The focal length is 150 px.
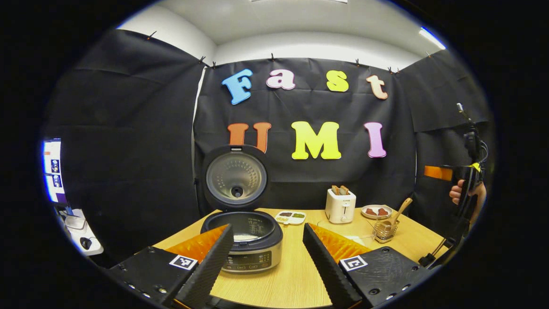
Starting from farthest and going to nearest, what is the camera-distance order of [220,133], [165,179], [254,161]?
[220,133]
[165,179]
[254,161]

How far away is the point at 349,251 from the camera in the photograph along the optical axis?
0.078m

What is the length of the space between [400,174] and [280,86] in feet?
3.698

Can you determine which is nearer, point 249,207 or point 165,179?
point 249,207

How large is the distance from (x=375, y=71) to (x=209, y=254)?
1.514 m

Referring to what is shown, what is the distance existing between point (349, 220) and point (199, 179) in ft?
3.282

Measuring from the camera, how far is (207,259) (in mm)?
70

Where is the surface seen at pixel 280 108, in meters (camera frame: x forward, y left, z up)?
(0.982, -0.043, 0.354)

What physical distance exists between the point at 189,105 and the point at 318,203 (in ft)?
4.010

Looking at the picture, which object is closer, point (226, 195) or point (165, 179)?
point (226, 195)

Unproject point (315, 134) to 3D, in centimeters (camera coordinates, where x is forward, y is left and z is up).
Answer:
(94.4, -26.7, 14.7)

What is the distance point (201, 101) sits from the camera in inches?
40.42

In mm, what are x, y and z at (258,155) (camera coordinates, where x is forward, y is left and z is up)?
(429, 47, -3)

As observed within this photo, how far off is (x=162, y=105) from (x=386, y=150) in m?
1.579

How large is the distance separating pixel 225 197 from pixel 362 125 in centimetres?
97.0

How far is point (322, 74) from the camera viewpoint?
95.1 centimetres

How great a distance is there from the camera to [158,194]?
0.720 m

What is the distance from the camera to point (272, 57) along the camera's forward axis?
1030mm

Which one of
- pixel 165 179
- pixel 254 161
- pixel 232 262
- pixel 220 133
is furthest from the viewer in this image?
pixel 220 133

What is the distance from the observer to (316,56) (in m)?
1.014

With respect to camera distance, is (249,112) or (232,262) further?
(249,112)

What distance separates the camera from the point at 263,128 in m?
0.980

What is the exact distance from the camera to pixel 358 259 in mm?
60
